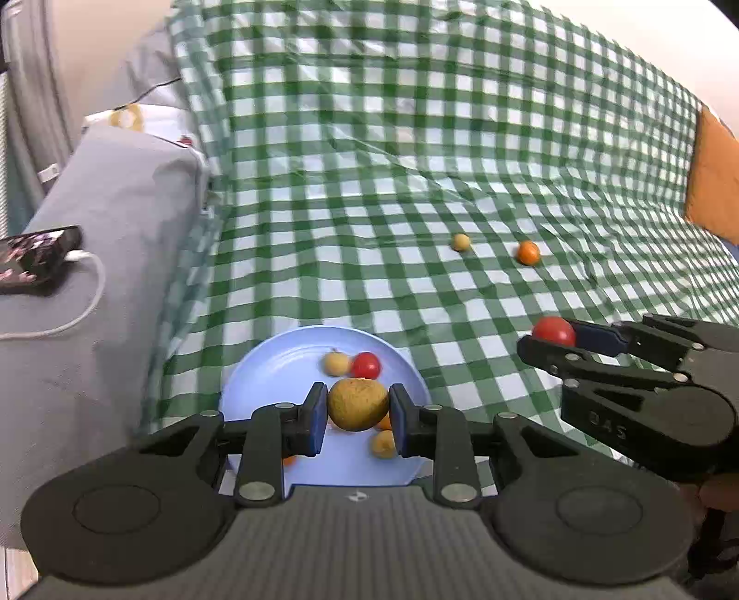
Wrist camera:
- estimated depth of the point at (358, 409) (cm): 13.3
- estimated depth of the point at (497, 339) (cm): 40.2
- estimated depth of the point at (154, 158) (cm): 36.5
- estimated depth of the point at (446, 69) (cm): 52.2
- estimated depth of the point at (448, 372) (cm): 36.7
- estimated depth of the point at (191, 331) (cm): 36.5
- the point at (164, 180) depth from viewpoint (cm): 37.3
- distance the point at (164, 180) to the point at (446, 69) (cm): 52.8
